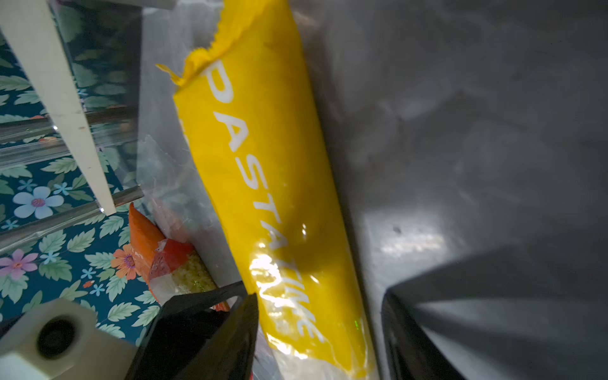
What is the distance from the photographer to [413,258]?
7.9 centimetres

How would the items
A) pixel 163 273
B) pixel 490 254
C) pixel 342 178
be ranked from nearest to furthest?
pixel 490 254, pixel 342 178, pixel 163 273

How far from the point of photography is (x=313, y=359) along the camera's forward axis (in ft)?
0.38

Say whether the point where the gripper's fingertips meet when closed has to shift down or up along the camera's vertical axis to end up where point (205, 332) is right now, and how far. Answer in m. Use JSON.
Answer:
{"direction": "down", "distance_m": 0.075}

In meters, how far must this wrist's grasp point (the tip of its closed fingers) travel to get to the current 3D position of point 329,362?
0.04

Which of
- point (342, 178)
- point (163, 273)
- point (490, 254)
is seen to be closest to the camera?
point (490, 254)

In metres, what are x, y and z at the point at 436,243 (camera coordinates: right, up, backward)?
(0.040, -0.019, -0.071)

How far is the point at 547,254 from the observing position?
5.3cm

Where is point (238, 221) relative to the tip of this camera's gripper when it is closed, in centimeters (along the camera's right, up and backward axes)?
(-3.6, 3.4, -0.5)

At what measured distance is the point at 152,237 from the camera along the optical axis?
457 mm

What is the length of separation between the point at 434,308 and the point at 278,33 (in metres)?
0.11

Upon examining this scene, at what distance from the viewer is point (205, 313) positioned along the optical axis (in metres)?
0.19

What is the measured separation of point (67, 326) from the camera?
13.2cm

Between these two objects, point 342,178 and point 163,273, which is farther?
point 163,273

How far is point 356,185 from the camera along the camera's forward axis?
0.272 feet

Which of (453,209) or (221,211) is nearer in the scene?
(453,209)

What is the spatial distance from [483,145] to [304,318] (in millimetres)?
100

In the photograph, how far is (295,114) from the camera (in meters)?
0.07

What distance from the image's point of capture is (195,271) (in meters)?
0.30

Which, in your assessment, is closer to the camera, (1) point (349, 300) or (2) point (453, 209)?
(2) point (453, 209)

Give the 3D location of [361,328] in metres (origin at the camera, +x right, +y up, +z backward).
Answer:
(0.020, -0.063, -0.098)

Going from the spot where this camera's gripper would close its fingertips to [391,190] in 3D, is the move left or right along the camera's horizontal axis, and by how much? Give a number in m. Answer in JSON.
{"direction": "right", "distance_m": 0.027}

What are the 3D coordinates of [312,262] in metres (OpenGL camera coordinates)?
(-0.002, -0.030, -0.087)

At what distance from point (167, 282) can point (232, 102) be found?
1.151 feet

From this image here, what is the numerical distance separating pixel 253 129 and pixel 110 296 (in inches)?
34.73

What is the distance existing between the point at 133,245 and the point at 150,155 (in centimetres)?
32.0
